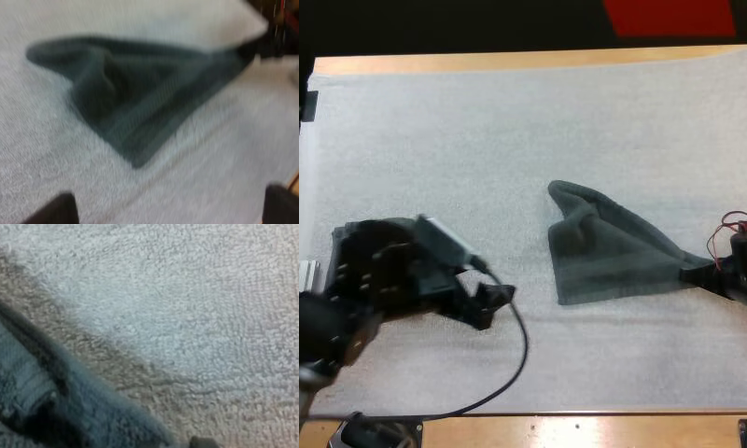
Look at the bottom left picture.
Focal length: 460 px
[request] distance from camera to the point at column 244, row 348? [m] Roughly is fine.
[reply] 0.17 meters.
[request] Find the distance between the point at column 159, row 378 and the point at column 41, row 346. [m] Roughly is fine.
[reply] That's roughly 0.05 meters.
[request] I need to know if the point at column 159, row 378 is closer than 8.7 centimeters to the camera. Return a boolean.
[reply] False
